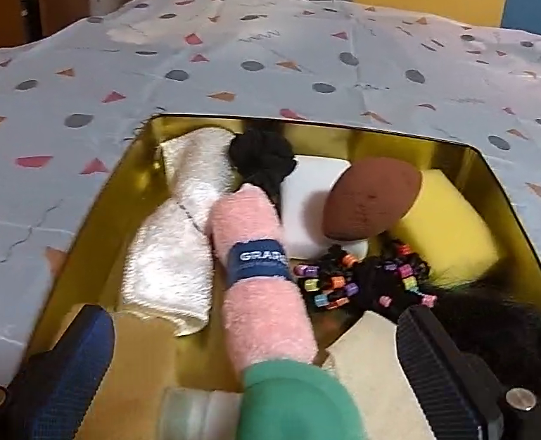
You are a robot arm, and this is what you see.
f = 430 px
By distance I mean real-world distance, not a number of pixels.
The segment joining the point at (237,93) and the point at (72,370) has a length of 0.427 metres.
Looking through the camera, the point at (284,234) is about 0.284 metres away.
From the lens, the point at (427,401) is about 0.092 metres away.
How much farther the point at (237,93) is than the point at (72,370) from the camera: 0.389 metres.
Between the point at (88,295) and the point at (283,363), the one that lies farther from the camera is the point at (88,295).
The camera is separated from the point at (408,249) by 0.255 metres.
